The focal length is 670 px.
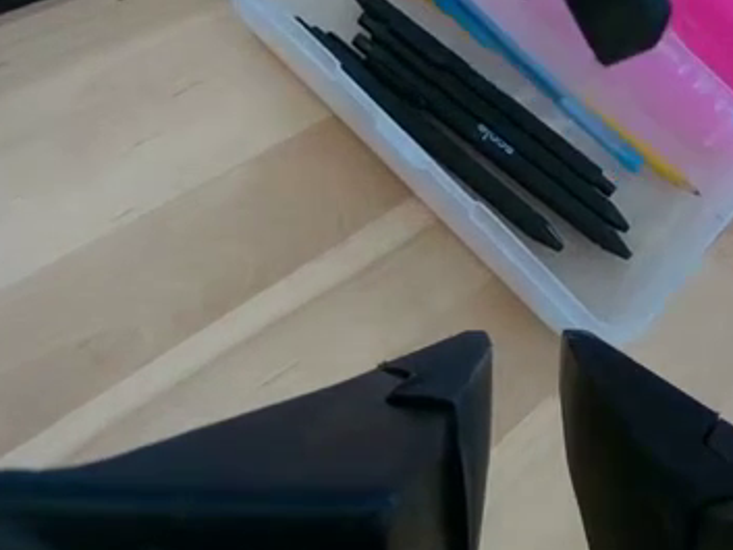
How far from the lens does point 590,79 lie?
30.4 centimetres

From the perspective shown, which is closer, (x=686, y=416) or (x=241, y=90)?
(x=686, y=416)

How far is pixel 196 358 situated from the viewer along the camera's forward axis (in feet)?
0.734

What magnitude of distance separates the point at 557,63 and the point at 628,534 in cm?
27.2

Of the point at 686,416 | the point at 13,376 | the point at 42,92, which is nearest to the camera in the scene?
the point at 686,416

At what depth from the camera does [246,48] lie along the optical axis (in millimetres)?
278

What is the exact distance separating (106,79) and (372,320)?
13.6cm

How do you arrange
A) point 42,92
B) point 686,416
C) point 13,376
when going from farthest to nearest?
point 42,92, point 13,376, point 686,416

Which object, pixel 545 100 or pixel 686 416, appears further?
pixel 545 100

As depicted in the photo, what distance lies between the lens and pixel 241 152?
0.262m

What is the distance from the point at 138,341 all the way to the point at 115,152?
0.074 meters

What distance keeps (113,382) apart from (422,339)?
10.2 centimetres

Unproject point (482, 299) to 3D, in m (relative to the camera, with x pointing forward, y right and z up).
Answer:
(0.257, 0.045, -0.009)

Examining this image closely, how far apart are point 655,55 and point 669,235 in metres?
0.084

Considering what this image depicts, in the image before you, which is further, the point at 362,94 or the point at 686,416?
the point at 362,94

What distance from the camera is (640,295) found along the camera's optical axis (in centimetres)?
27.1

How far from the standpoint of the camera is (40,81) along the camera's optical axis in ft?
0.842

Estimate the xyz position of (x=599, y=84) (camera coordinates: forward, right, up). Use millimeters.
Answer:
(304, 110, 90)

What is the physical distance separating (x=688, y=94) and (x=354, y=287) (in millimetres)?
180

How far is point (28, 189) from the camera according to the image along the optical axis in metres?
0.241

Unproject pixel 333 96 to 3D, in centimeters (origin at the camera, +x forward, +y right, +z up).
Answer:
(26.5, -1.3, 7.0)

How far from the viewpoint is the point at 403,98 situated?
0.275m

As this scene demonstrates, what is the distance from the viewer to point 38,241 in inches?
9.20
